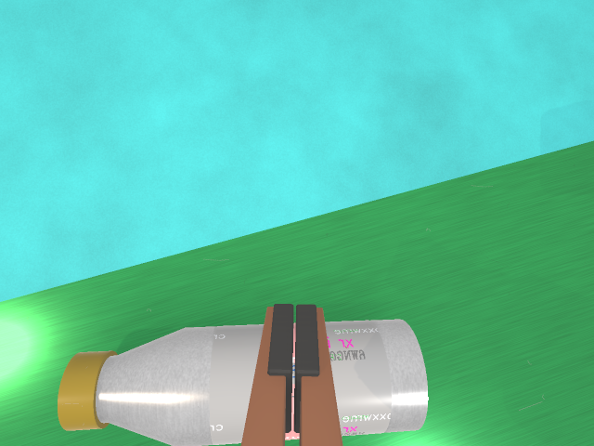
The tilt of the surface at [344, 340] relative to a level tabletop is 52 deg.
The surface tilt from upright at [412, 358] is 61 deg.
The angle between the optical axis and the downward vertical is 8 deg.
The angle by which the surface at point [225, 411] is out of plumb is 81 deg.
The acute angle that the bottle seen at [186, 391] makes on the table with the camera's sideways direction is 1 deg.
